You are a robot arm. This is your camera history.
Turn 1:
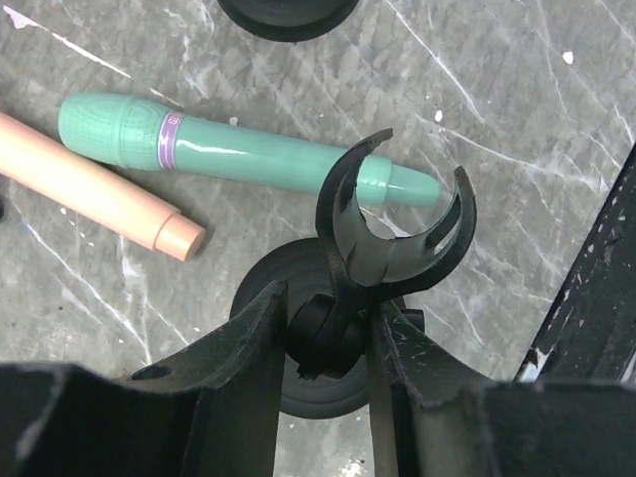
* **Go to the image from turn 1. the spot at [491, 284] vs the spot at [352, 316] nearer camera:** the spot at [352, 316]
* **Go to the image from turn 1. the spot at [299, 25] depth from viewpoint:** 11.8 inches
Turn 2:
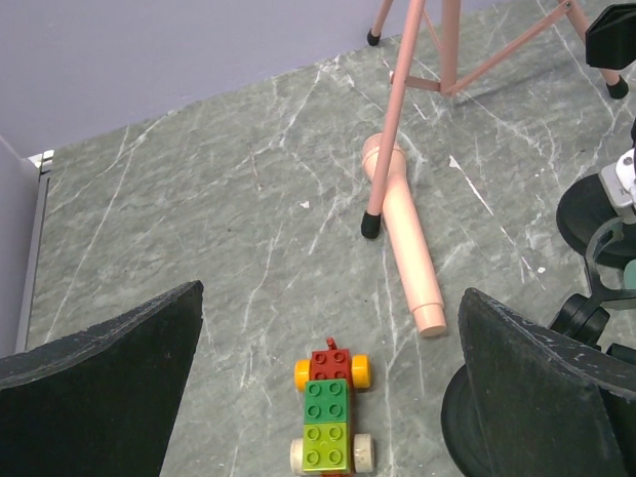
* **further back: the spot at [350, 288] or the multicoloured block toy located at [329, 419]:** the spot at [350, 288]
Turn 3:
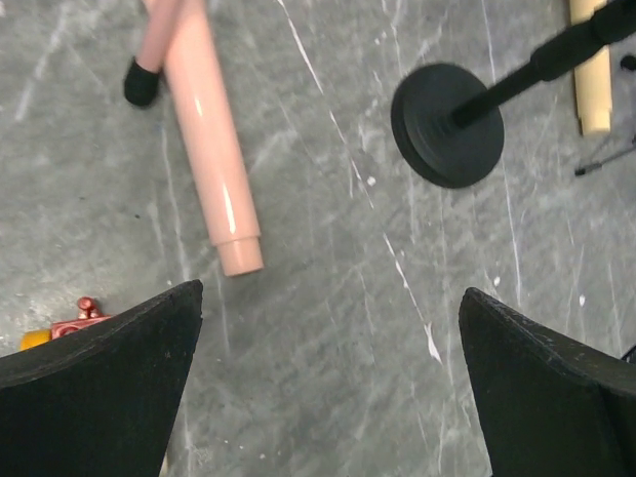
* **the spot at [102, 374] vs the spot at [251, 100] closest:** the spot at [102, 374]
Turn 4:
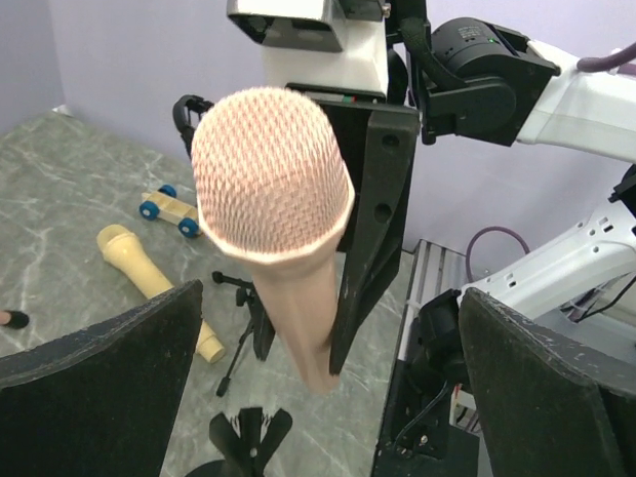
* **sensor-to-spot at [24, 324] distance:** 20.5 inches
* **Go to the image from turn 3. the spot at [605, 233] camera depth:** 17.1 inches
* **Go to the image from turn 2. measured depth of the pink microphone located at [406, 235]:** 16.6 inches
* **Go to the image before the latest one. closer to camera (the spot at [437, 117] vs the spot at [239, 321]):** the spot at [239, 321]
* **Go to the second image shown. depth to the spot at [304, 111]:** 24.1 inches
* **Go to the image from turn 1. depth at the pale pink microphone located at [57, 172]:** 10.9 inches
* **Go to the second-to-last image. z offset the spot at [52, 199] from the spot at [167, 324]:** 5.6 inches
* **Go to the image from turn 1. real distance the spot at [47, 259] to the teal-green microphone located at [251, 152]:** 6.2 inches
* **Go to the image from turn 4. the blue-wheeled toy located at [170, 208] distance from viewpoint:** 26.9 inches
